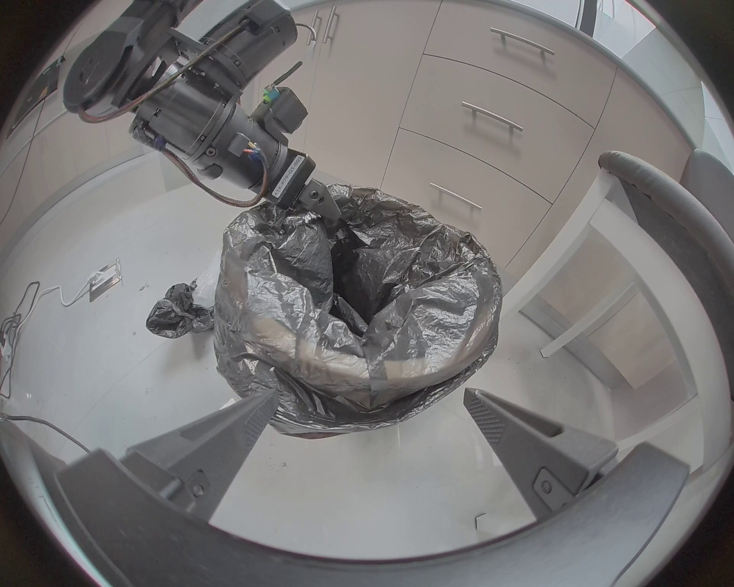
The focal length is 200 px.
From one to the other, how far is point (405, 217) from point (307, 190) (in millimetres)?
123

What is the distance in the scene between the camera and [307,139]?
0.62 m

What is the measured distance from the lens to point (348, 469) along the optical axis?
0.23 m

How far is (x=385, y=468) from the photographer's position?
0.24 metres

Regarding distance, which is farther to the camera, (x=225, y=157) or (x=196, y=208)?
(x=196, y=208)

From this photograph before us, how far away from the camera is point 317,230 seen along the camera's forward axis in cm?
19.5

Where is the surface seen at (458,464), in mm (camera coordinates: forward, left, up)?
(253, -157, -292)

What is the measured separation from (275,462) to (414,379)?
0.889ft

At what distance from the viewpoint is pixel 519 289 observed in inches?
9.90

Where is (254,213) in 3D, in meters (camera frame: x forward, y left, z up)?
(0.143, 0.093, 0.066)

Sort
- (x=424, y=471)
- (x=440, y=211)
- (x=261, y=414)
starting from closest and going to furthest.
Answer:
(x=261, y=414)
(x=424, y=471)
(x=440, y=211)

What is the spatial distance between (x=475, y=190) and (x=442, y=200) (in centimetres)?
9.6

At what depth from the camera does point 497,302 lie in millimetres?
135

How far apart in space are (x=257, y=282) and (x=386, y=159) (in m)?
0.59

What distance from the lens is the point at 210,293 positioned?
0.945 feet

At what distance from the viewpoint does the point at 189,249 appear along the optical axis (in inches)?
16.21

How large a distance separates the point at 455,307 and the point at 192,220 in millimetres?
765

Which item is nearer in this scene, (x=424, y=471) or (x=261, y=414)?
(x=261, y=414)

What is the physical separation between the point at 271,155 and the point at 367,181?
0.54m

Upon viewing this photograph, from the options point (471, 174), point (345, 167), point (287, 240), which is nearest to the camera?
point (287, 240)

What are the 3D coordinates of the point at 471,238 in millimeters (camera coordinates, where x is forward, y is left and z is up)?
(191, -110, 58)

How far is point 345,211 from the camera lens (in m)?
0.23

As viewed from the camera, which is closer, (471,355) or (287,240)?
(471,355)
